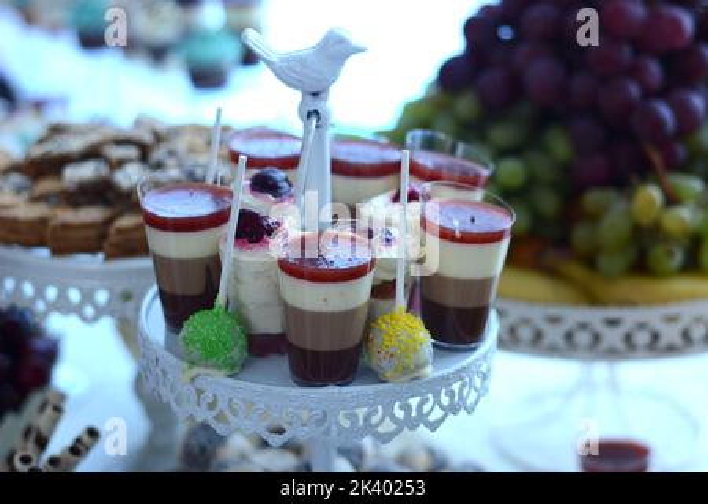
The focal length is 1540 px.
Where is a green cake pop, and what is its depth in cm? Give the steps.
Pixel: (217, 322)
Edge pixels: (210, 370), (243, 156)
Size in pixels = √((243 − 210)² + (370 − 156)²) = 217 px
Physical size ≈ 11.0 cm
Distance from the camera = focal length × physical size ÷ size in pixels = 1540 × 11.0 ÷ 217 = 78.1 cm
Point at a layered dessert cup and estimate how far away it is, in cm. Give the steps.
Pixel: (461, 260)
Edge pixels: (455, 347), (466, 185)
Size in pixels = √((466 − 455)² + (347 − 185)²) = 162 px
Physical size ≈ 8.6 cm
Distance from the camera = focal length × physical size ÷ size in pixels = 1540 × 8.6 ÷ 162 = 81.8 cm
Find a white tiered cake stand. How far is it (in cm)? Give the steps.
Pixel: (313, 407)
Edge pixels: (147, 385), (477, 403)
Size in pixels = √((477 − 147)² + (403 − 385)²) = 330 px
Physical size ≈ 16.9 cm
Distance from the camera = focal length × physical size ÷ size in pixels = 1540 × 16.9 ÷ 330 = 78.9 cm
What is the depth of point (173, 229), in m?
0.811
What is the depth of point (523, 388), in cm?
114.6
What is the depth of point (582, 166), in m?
1.005
